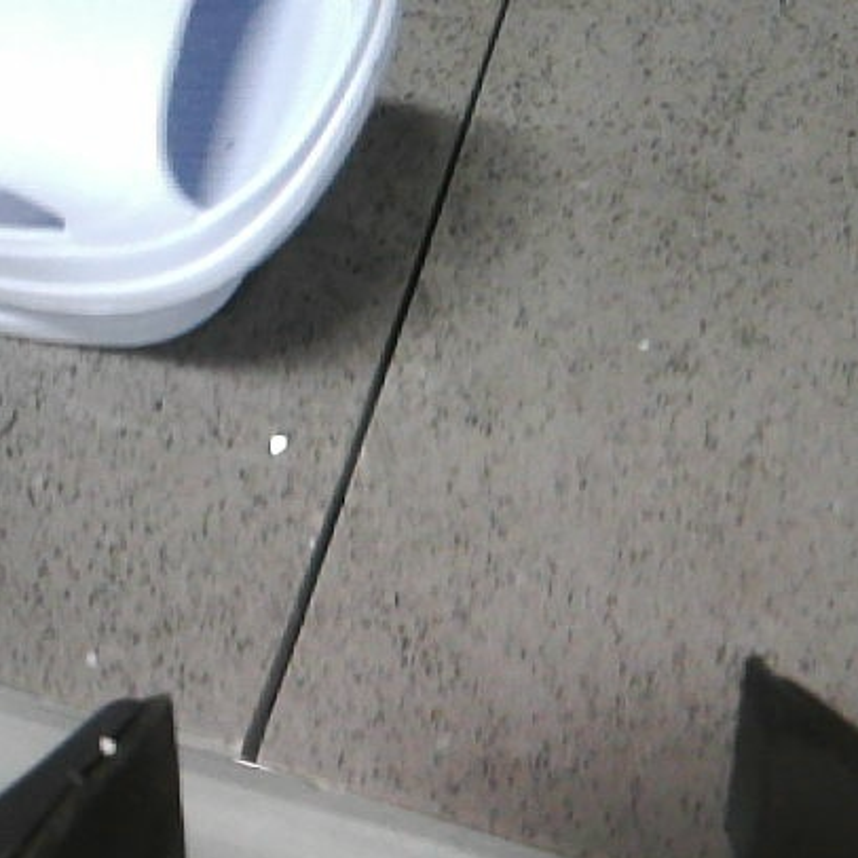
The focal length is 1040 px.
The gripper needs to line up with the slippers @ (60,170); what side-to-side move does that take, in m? 0.093 left
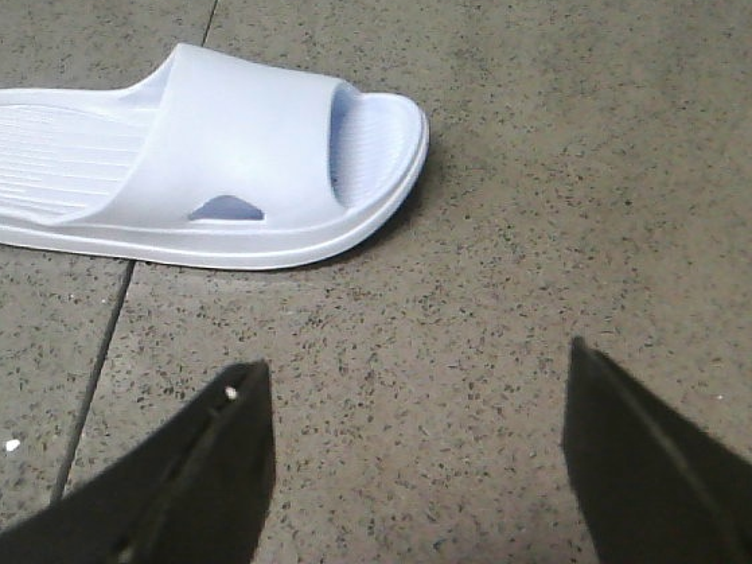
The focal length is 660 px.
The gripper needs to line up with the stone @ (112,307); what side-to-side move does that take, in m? 0.131 left
